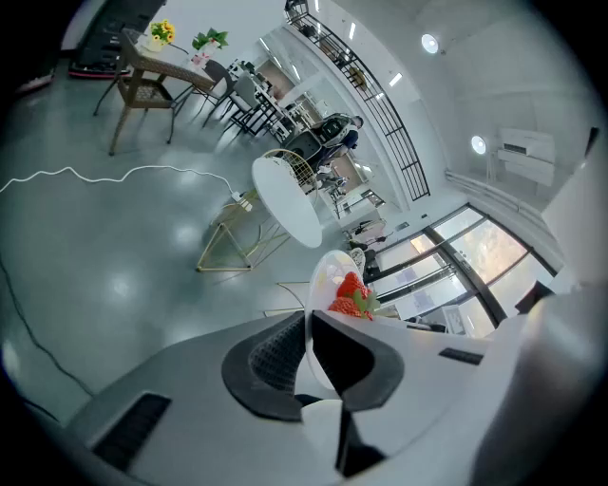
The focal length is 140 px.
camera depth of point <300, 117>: 3.81 meters
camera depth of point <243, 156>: 1.80 meters
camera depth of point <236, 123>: 2.01 meters
